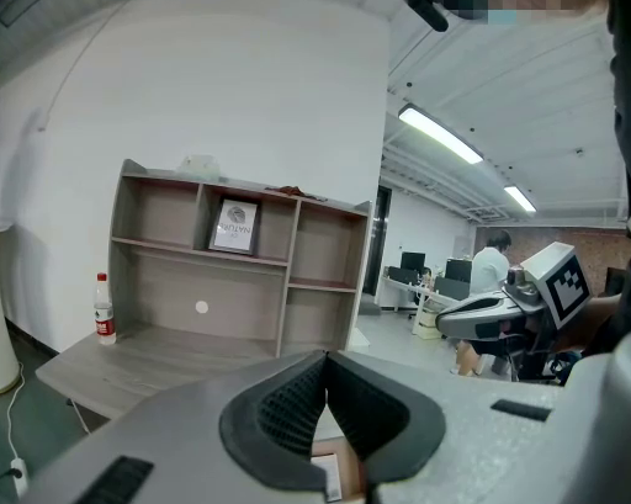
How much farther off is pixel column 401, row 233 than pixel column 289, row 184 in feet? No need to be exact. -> Approximately 10 ft
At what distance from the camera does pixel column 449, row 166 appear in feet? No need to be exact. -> Approximately 8 ft
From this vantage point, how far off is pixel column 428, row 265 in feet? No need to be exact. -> Approximately 13 ft
